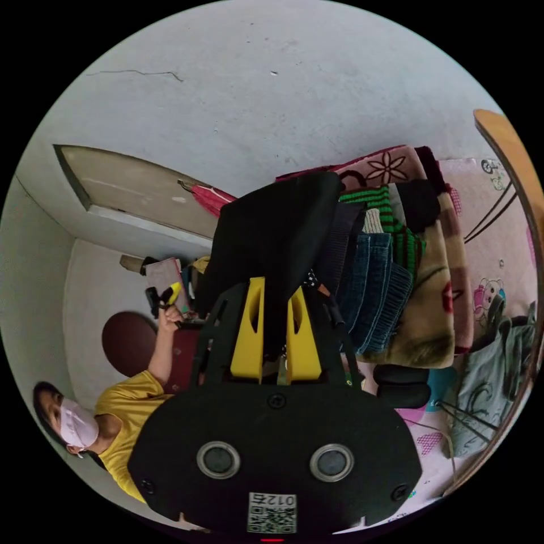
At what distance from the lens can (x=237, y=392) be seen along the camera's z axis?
0.150ft

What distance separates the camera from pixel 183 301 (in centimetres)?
153.4

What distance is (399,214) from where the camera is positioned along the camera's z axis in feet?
1.13

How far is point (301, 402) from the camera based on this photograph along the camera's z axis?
0.142 feet

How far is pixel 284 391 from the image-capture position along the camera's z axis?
0.153ft
